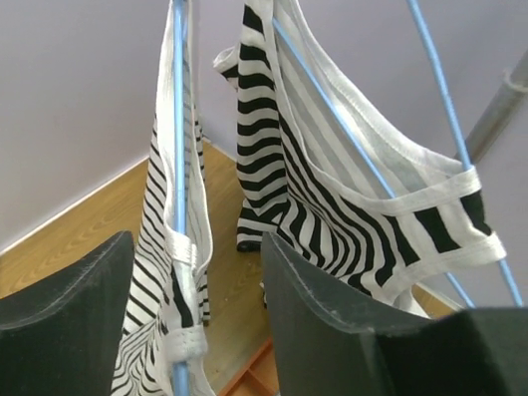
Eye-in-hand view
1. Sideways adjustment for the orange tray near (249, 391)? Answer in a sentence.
The horizontal offset in the image from the tool tip to the orange tray near (249, 391) is 5.1 centimeters to the right.
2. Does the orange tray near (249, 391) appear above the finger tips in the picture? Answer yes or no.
No.
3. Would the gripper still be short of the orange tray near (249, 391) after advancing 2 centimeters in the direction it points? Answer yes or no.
Yes.
